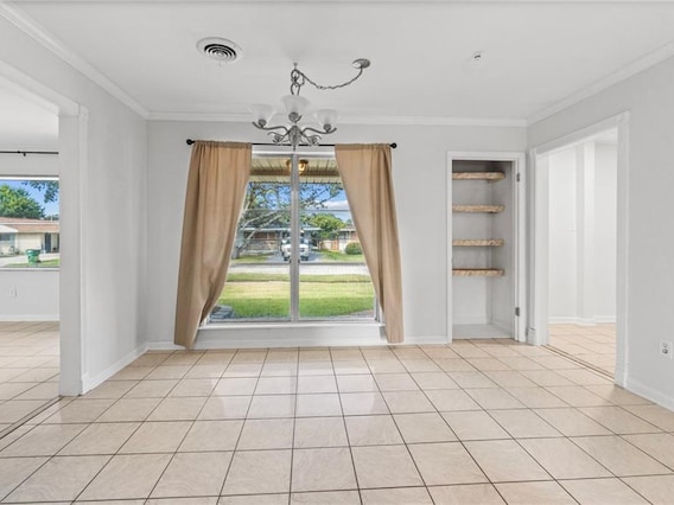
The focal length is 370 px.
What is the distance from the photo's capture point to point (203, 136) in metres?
3.94

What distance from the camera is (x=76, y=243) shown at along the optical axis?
2790 millimetres

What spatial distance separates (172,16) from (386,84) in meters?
1.76

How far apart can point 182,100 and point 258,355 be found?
2.66 meters

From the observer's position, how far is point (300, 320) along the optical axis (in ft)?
13.7

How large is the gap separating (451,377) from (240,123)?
130 inches

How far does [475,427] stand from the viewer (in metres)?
2.35

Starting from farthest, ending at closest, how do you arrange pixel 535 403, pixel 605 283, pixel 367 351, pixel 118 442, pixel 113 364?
pixel 605 283, pixel 367 351, pixel 113 364, pixel 535 403, pixel 118 442

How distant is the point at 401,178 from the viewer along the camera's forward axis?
13.6ft

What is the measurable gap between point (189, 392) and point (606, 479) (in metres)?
2.69

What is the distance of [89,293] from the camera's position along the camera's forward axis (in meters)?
2.91

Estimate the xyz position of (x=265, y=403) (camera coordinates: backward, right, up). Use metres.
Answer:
(-2.67, -0.53, -1.11)

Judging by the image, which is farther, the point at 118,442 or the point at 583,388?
the point at 583,388

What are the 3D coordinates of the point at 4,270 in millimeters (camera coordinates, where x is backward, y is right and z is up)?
(-5205, -4826, -268)

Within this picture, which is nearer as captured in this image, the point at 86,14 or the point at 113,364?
the point at 86,14

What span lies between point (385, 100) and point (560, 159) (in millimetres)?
3013

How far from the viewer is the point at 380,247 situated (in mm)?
4043

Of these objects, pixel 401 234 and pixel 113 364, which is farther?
pixel 401 234

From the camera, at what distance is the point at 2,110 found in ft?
12.5

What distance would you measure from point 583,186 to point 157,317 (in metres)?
5.64

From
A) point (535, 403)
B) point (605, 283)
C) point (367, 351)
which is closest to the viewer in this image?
point (535, 403)

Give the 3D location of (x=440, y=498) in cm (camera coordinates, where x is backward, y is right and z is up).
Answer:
(-170, 48, -114)

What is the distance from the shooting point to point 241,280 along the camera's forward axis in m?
4.14
